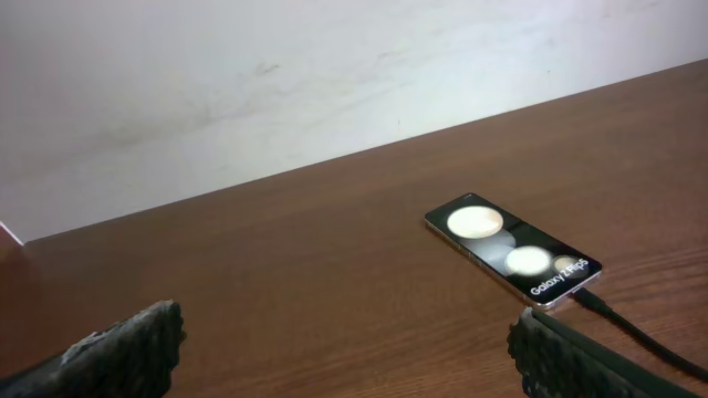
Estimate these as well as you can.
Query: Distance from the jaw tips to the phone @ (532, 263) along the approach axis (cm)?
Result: 18.7 centimeters
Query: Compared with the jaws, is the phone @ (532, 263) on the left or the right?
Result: Right
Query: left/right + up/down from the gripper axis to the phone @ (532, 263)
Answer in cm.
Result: 15.6 centimeters right; 11.7 centimeters down
